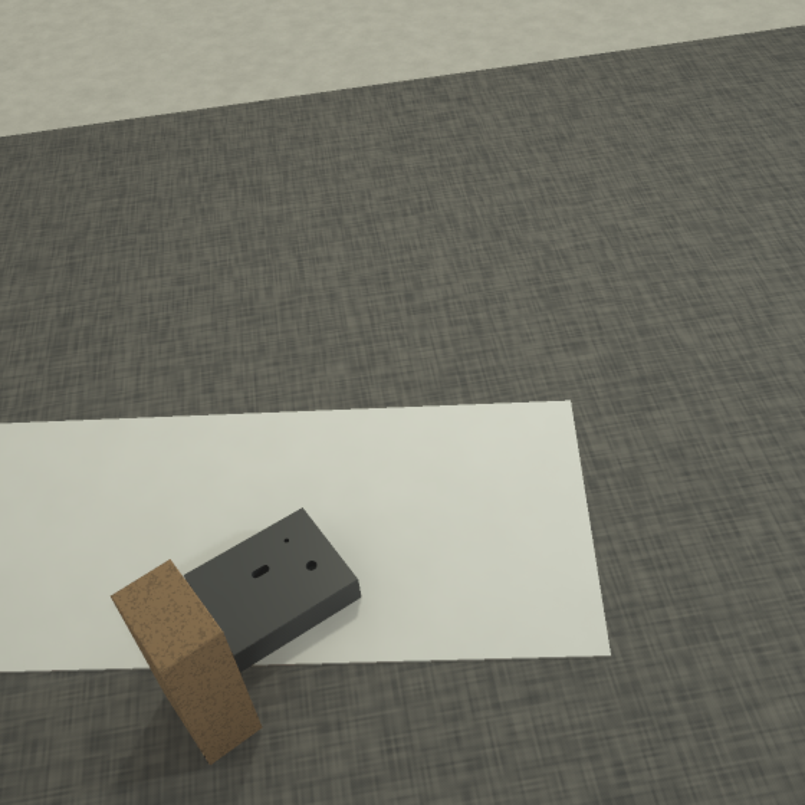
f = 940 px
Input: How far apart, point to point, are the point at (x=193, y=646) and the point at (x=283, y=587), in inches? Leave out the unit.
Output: 6.4
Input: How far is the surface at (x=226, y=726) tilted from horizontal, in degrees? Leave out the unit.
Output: 90
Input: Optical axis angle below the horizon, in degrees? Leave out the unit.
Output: 47
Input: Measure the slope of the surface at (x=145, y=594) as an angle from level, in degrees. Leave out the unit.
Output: 0
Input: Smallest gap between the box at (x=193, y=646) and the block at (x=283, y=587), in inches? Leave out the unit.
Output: 0.4
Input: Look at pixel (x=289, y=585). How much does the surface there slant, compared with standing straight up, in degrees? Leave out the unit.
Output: 90
